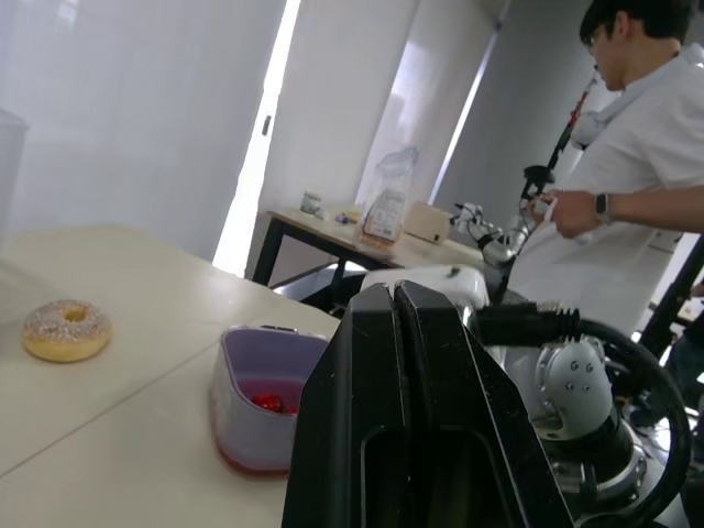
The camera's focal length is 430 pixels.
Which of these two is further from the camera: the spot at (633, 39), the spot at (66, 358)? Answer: the spot at (633, 39)
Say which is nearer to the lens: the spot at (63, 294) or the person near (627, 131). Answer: the spot at (63, 294)
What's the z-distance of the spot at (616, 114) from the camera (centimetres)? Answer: 94.3 centimeters
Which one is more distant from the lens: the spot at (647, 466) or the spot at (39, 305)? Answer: the spot at (39, 305)
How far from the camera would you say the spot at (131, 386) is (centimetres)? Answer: 42.0 centimeters
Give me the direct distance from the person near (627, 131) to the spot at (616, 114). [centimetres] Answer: 6.5 centimeters
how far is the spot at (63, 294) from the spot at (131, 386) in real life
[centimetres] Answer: 19.7 centimeters
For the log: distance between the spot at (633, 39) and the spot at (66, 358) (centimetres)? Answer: 118.8 centimeters
